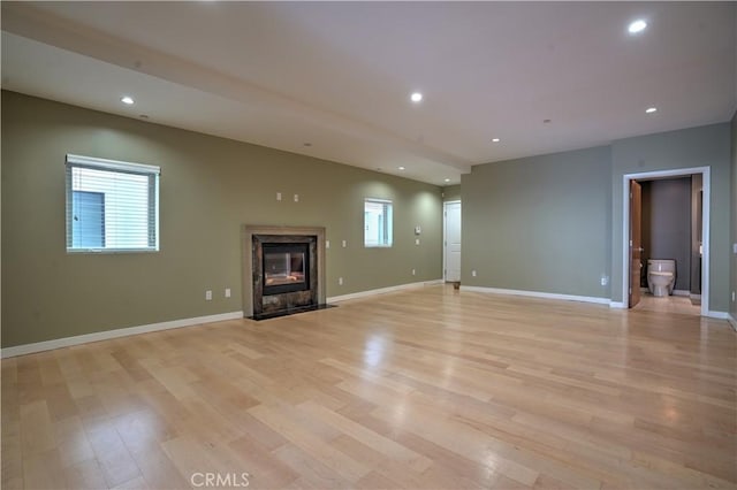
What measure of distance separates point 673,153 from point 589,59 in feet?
10.8

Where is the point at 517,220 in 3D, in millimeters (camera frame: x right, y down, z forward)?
(3026, -502, 7125)

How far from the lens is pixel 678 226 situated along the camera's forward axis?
698 centimetres

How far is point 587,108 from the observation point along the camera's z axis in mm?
4320

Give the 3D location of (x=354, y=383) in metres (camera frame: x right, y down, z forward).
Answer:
(-0.11, 1.09, 2.76)

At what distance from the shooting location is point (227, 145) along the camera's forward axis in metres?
5.12

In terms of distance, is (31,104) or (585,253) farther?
(585,253)

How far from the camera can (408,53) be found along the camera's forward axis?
3.04 m

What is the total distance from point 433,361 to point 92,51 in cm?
388

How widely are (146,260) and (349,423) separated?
3558 millimetres

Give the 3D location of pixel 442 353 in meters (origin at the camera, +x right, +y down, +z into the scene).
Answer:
(0.73, 1.07, 3.47)

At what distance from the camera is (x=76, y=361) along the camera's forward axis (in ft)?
10.9

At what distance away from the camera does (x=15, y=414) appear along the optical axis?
2291mm

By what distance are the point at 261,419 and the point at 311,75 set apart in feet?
10.0

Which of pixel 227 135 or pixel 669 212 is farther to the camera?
pixel 669 212

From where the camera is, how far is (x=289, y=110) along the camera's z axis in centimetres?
408

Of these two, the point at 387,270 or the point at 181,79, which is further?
the point at 387,270

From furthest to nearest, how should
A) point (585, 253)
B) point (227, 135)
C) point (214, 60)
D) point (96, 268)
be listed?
1. point (585, 253)
2. point (227, 135)
3. point (96, 268)
4. point (214, 60)

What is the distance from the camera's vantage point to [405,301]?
6480 mm

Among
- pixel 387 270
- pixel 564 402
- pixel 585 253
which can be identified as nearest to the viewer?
pixel 564 402

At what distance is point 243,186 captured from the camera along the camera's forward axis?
5.32 m

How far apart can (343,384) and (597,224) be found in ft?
18.3

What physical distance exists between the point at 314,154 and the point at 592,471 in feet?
18.1
